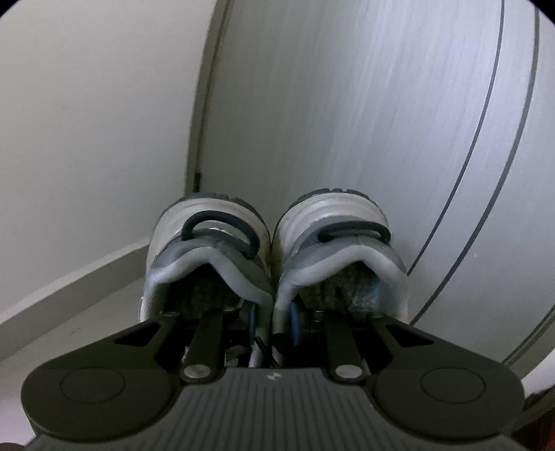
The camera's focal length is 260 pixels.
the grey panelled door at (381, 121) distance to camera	37.5 centimetres
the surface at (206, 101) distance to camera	51.3 centimetres
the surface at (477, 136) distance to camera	29.4 centimetres
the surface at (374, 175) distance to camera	41.4 centimetres
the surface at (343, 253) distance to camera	8.9 centimetres
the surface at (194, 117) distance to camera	49.9 centimetres
